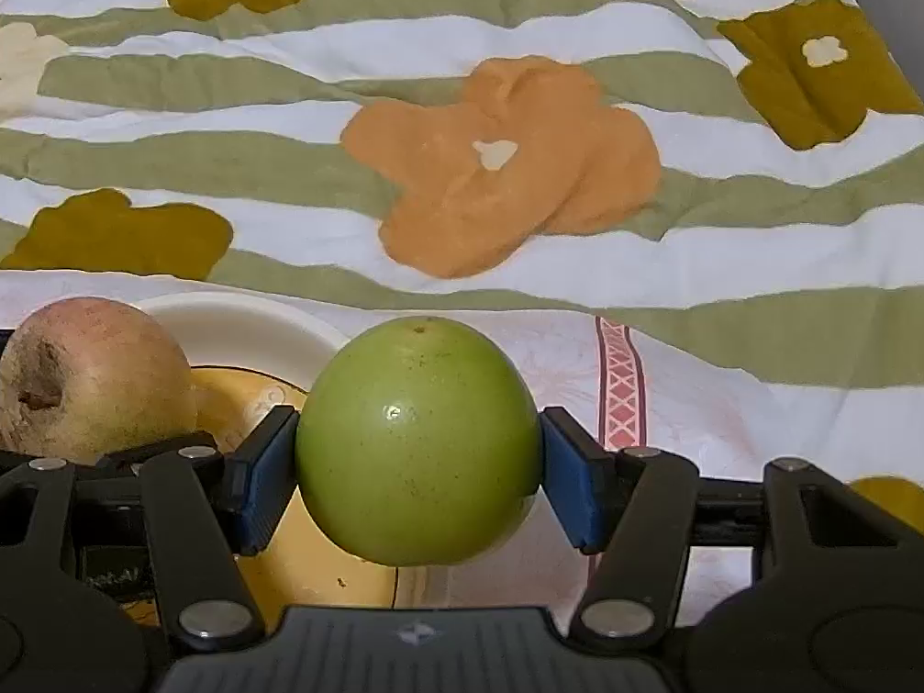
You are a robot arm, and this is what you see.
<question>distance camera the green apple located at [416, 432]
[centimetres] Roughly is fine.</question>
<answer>roughly 11 cm</answer>
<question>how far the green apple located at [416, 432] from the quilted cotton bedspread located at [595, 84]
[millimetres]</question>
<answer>roughly 554 mm</answer>
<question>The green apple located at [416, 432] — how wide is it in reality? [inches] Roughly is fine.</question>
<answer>roughly 2 in</answer>
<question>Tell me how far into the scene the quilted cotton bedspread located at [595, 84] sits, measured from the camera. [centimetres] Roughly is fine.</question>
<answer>roughly 61 cm</answer>
